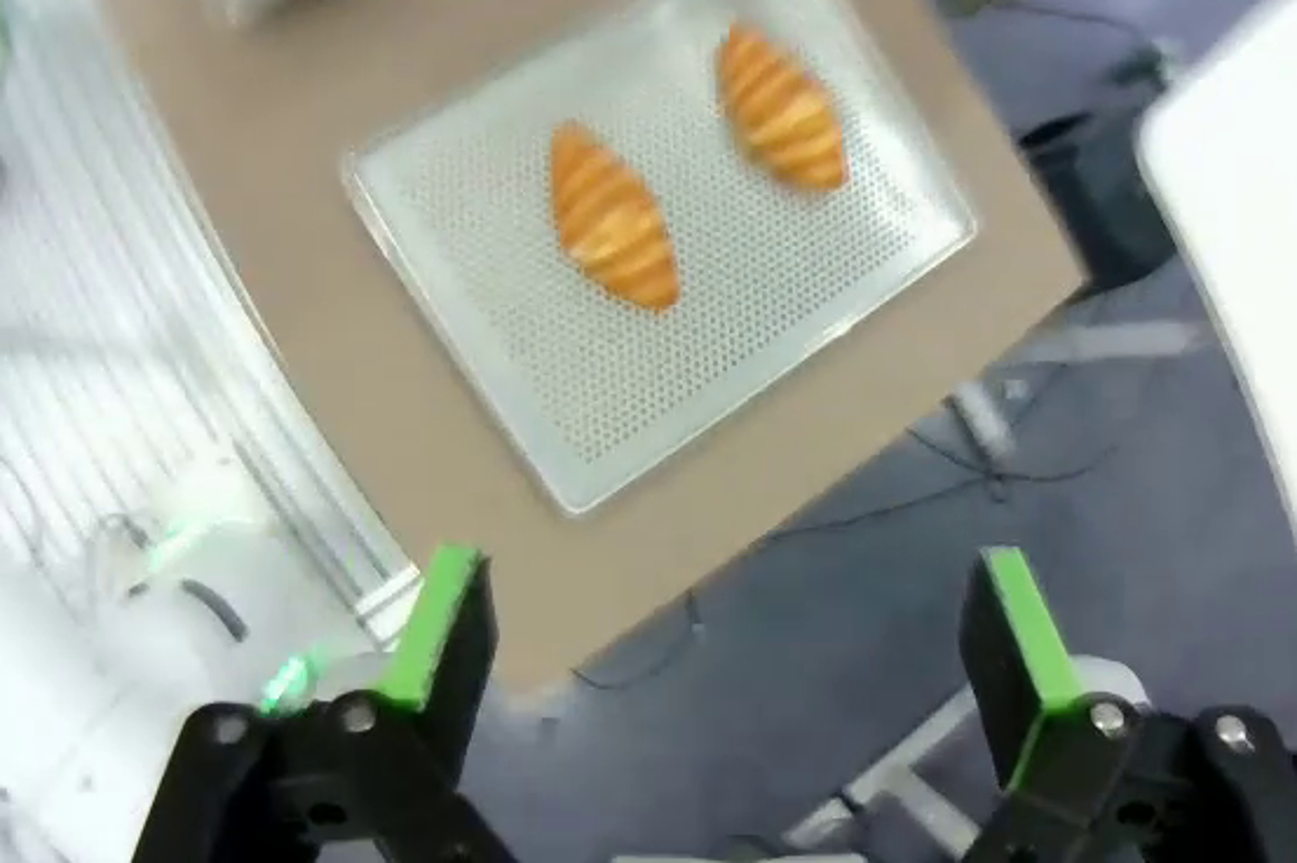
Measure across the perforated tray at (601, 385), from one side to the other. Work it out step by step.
Actual size ≈ 30.6 cm
Edges: (560, 39), (775, 377)
Apparent size = sqrt((775 - 560)^2 + (377 - 39)^2) = 401 px
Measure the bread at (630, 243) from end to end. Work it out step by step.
Actual size ≈ 12.8 cm
Edges: (552, 165), (679, 292)
Apparent size = sqrt((679 - 552)^2 + (292 - 165)^2) = 180 px
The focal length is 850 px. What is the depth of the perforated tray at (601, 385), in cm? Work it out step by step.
Depth = focal length * actual size / apparent size = 850 * 30.6 / 401 = 64.9 cm
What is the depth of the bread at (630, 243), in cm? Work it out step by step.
Depth = focal length * actual size / apparent size = 850 * 12.8 / 180 = 60.4 cm
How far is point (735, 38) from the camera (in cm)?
63.0
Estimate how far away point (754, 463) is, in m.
0.638
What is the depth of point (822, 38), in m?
0.676
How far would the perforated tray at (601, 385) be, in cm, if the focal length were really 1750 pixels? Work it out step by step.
Depth = focal length * actual size / apparent size = 1750 * 30.6 / 401 = 133.5 cm
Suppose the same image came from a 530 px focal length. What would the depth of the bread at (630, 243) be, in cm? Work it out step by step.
Depth = focal length * actual size / apparent size = 530 * 12.8 / 180 = 37.7 cm
